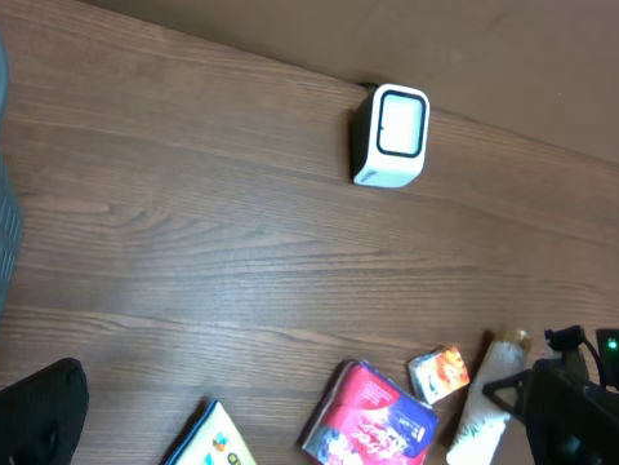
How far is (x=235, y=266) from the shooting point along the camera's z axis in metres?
0.519

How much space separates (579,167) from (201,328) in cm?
75.8

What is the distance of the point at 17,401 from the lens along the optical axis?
71 millimetres

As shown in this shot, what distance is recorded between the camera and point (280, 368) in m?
0.513

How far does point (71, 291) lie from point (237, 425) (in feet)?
0.787

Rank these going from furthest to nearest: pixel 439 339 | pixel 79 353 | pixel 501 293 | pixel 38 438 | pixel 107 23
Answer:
pixel 501 293
pixel 439 339
pixel 107 23
pixel 79 353
pixel 38 438

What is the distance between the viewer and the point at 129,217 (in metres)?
0.484

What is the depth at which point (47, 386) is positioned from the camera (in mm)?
79

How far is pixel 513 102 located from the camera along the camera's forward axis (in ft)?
2.220

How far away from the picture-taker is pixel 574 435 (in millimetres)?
77

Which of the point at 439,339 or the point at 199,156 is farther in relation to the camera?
the point at 439,339

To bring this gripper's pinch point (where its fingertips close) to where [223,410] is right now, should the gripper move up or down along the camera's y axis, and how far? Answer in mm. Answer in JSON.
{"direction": "down", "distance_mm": 158}

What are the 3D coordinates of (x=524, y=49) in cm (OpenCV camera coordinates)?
(28.6, -24.3, 56.2)

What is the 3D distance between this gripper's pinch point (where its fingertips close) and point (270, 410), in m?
0.443

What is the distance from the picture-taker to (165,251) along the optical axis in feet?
1.613

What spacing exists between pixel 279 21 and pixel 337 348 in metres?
0.430

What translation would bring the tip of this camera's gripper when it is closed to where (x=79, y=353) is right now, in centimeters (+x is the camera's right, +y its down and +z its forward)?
(-24.1, 9.4, 34.0)

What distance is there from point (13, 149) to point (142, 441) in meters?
0.350

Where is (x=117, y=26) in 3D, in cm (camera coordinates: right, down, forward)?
(-24.6, -26.4, 52.8)

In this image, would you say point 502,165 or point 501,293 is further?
point 502,165

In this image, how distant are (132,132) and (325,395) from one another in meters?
0.406

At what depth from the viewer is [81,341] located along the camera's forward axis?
43.9 centimetres

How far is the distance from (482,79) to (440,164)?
0.138 meters

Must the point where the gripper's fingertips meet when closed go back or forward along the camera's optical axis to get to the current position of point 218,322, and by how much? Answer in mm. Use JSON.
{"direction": "forward", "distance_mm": 402}

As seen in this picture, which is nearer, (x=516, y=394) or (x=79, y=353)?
(x=79, y=353)

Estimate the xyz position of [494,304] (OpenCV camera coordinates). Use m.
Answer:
(0.290, 0.112, 0.661)

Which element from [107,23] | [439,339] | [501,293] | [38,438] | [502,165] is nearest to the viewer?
[38,438]
